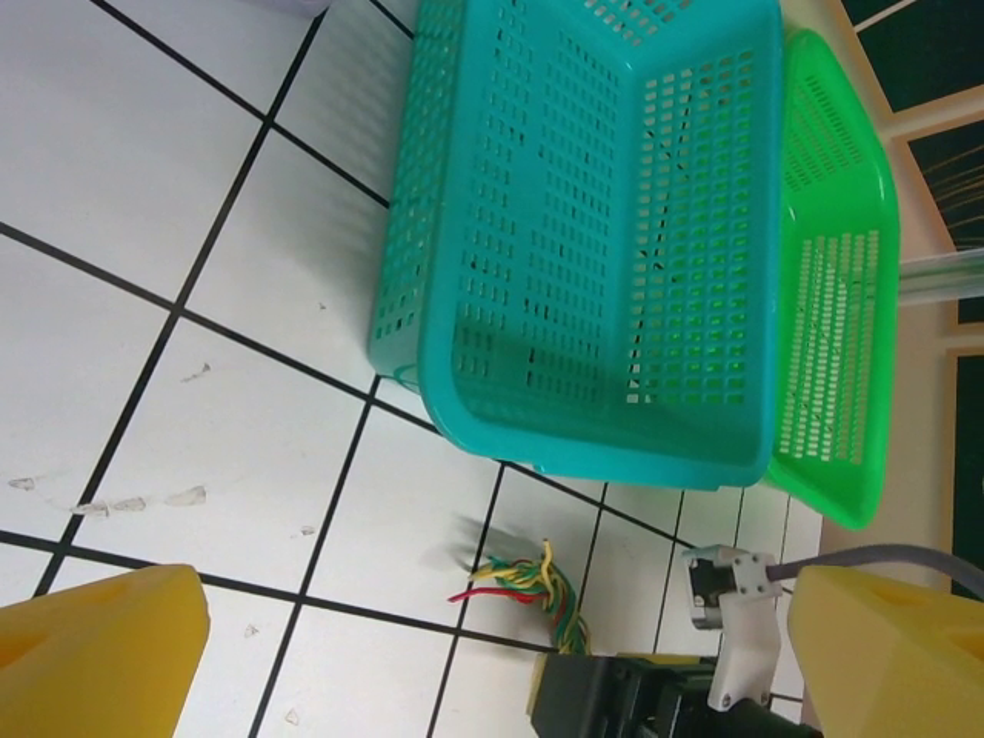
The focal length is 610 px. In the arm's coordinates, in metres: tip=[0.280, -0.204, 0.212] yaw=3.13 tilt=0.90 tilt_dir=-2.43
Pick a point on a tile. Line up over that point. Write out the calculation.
Tile: pixel (125, 152)
Going straight down, the gripper lands at: (144, 489)
Gap right in the image ≈ -0.013 m
Gap up in the image ≈ 0.134 m
Image right, in the arm's axes = (cos(yaw), sin(yaw)) = (cos(3.13), sin(3.13)) = (-1.000, 0.012)
Image up, in the arm's axes = (-sin(yaw), cos(yaw)) = (-0.012, -1.000)
Move = gap right × image right + gap up × image up = -0.013 × (-1.000, 0.012) + 0.134 × (-0.012, -1.000) = (0.011, -0.134) m
Goal = tip + move = (0.280, -0.204) + (0.011, -0.134) = (0.291, -0.338) m
Length of the move = √(0.011² + (-0.134)²) = 0.134 m
Lined up before moving (within 0.02 m)? 0.134 ≥ 0.02, so no
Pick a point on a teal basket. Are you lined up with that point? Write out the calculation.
Teal basket: pixel (575, 300)
Going straight down, the gripper lands at: (144, 489)
Gap right in the image ≈ 0.258 m
Gap up in the image ≈ 0.110 m
Image right, in the arm's axes = (cos(yaw), sin(yaw)) = (cos(3.13), sin(3.13)) = (-1.000, 0.012)
Image up, in the arm's axes = (-sin(yaw), cos(yaw)) = (-0.012, -1.000)
Move = gap right × image right + gap up × image up = 0.258 × (-1.000, 0.012) + 0.110 × (-0.012, -1.000) = (-0.259, -0.107) m
Goal = tip + move = (0.280, -0.204) + (-0.259, -0.107) = (0.021, -0.311) m
Length of the move = √((-0.259)² + (-0.107)²) = 0.280 m
Lined up (within 0.02 m)? 0.280 ≥ 0.02, so no
